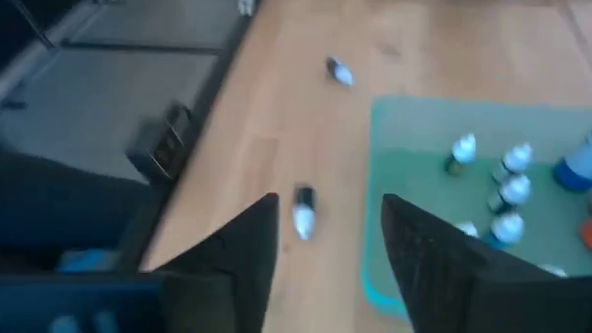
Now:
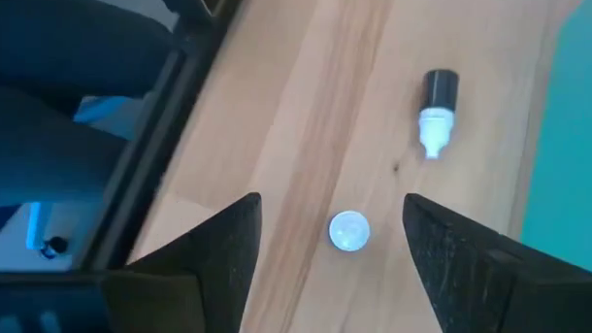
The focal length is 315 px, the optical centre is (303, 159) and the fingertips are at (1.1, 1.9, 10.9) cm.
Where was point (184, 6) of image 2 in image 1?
[151, 172]
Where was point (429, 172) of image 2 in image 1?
[306, 249]
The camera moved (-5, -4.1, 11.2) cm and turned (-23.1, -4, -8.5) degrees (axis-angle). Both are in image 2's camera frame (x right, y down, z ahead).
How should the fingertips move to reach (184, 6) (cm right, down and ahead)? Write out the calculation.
Match in image 1: (151, 172)
Lens distortion: small, but the shift is too small to rely on once the turn is undone
Depth ≈ 17.7 cm
Right of the camera = (x − centre x) × depth ÷ focal length = (184 − 303) × 17.7 ÷ 315 = -6.7 cm
Down from the camera = (y − centre y) × depth ÷ focal length = (6 − 159) × 17.7 ÷ 315 = -8.6 cm
From the fingertips = (right, down, depth) − fingertips = (-6.7, -8.6, 17.7) − (1.1, 1.9, 10.9) = (-7.8, -10.5, 6.8) cm
Between the fingers? no
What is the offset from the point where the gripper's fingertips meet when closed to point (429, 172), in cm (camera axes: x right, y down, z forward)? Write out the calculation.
Match in image 1: (306, 249)
Lens distortion: small
Corrected for the turn = (306, 249) rotated by (23.1, 4, 8.5) degrees = (324, 121)
Disparity in x = 324 − 429 = -105 px
Pixels from centre = 324 − 303 = 21 px
Depth = (focal length × move right − pixels from centre × move ahead) ÷ disparity = (315 × (-5) − 21 × 11.2) ÷ (-105) = (-1575 − 235.2) ÷ (-105) = -1810.2 ÷ (-105) = 17.2 cm
Right of the camera = (x − centre x) × depth ÷ focal length = (429 − 303) × 17.2 ÷ 315 = 6.9 cm
Down from the camera = (y − centre y) × depth ÷ focal length = (172 − 159) × 17.2 ÷ 315 = 0.7 cm
From the fingertips = (right, down, depth) − fingertips = (6.9, 0.7, 17.2) − (1.1, 1.9, 10.9) = (5.8, -1.2, 6.3) cm
Between the fingers? no
